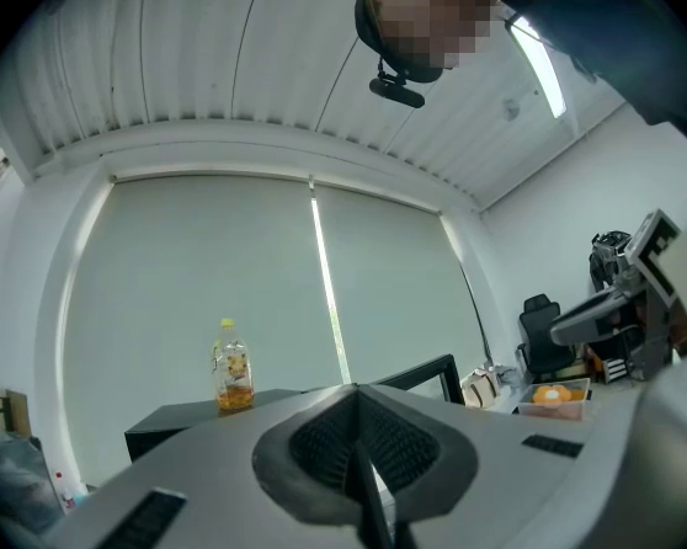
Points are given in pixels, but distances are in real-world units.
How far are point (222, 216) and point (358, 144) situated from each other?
4.728 ft

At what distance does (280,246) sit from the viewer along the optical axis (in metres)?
1.214

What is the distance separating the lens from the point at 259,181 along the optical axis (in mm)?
1395

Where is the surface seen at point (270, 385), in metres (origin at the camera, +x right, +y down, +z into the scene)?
(-0.387, 0.570, 0.831)

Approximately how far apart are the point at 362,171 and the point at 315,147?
19.91 inches

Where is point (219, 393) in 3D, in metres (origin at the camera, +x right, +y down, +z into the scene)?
(-0.266, 0.244, 0.306)

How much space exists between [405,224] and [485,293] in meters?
1.233

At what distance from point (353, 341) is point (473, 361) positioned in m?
1.341

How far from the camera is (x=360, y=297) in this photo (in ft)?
4.208

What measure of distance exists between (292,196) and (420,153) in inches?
60.86

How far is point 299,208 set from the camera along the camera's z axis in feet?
4.677

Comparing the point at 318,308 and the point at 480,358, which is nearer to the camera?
the point at 318,308

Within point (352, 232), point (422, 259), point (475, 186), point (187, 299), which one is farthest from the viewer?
point (475, 186)

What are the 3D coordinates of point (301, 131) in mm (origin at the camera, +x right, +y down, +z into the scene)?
(-385, -1287, 1447)

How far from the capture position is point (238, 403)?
0.304 m

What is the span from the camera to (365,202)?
5.840 ft

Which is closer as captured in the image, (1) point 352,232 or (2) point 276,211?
(2) point 276,211

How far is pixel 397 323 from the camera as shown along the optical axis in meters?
1.309

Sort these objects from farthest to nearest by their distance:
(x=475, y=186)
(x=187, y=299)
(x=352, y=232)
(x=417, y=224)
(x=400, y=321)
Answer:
(x=475, y=186)
(x=417, y=224)
(x=352, y=232)
(x=400, y=321)
(x=187, y=299)

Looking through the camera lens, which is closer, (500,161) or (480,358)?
(480,358)

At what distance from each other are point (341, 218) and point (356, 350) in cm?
105.8

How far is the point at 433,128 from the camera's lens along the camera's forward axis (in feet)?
5.138

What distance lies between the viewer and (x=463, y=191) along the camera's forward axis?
8.179 ft
